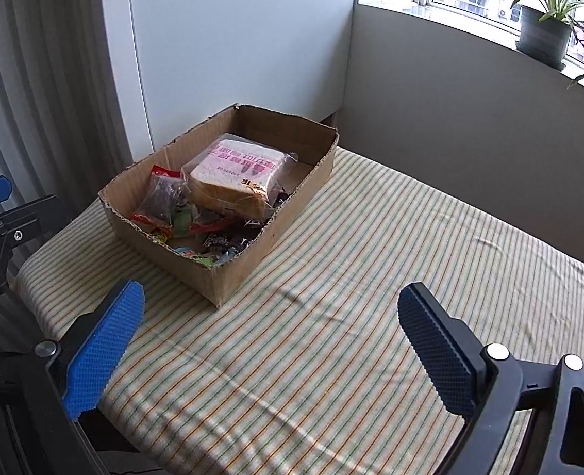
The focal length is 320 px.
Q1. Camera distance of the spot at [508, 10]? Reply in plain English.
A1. The distance from the camera to the spot at [508, 10] is 85.6 cm.

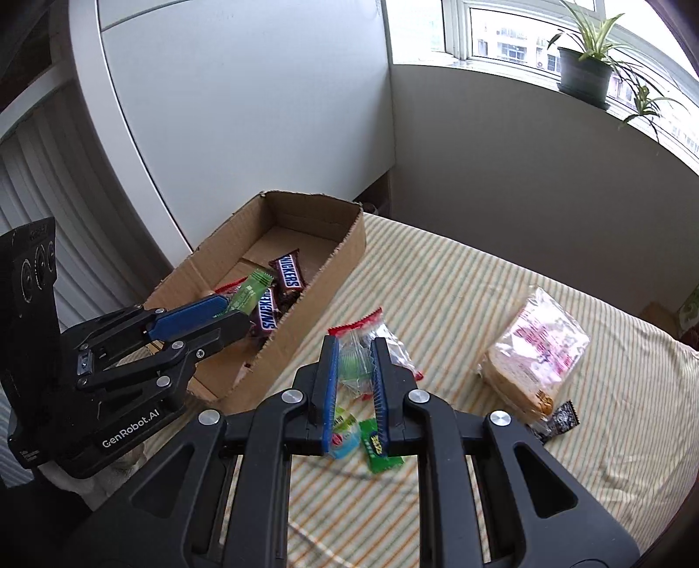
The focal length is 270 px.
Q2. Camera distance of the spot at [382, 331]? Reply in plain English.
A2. The distance from the camera to the spot at [382, 331] is 22.5 cm.

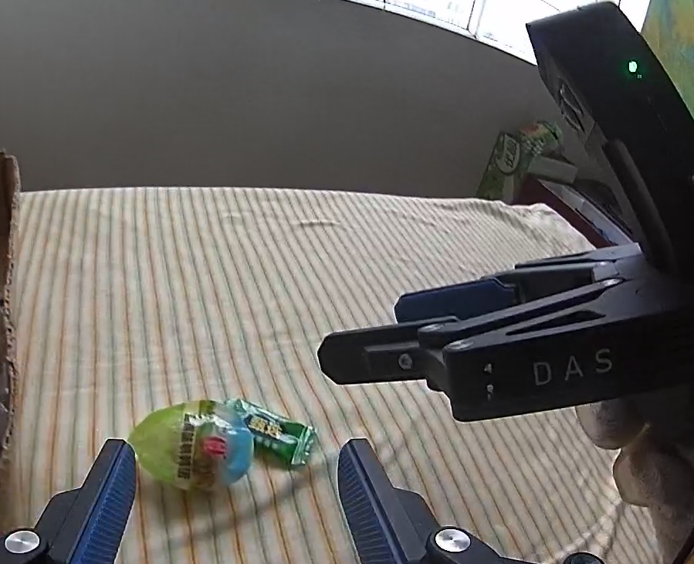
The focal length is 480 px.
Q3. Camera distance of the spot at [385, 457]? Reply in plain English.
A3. The distance from the camera to the spot at [385, 457] is 21.8 cm.

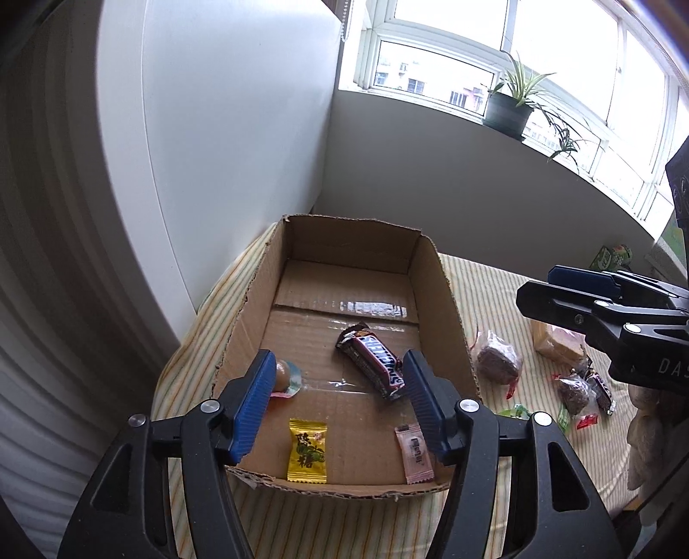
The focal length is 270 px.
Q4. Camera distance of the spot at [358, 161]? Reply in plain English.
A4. The distance from the camera to the spot at [358, 161] is 68.0 cm.

